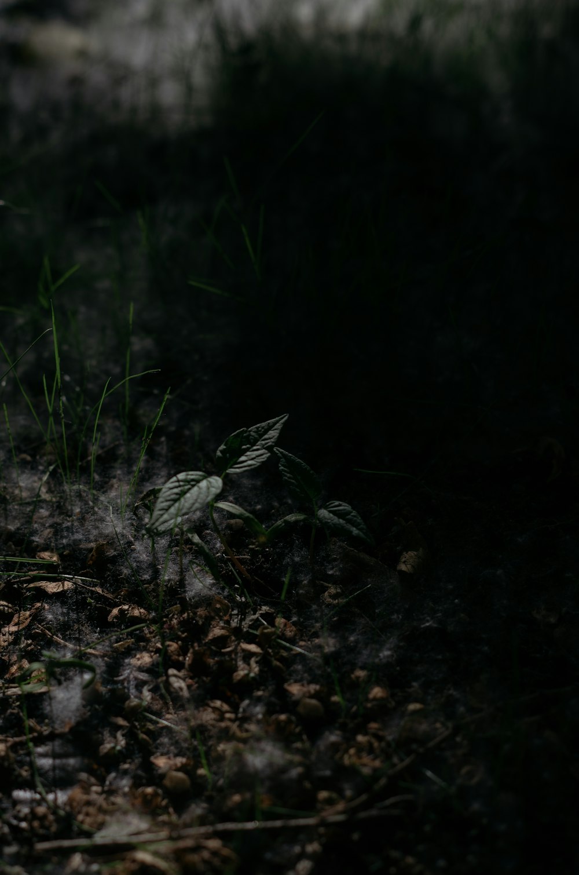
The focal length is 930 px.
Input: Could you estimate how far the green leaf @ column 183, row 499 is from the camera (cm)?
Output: 52.5 centimetres.
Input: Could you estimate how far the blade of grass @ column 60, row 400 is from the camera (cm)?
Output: 62.5 centimetres.
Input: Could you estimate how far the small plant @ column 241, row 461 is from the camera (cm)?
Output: 55.5 centimetres.
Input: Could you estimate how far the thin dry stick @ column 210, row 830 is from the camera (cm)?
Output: 46.5 centimetres.
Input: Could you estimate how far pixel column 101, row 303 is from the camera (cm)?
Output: 78.3 centimetres.
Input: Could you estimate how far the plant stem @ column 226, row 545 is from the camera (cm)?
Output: 56.9 centimetres.
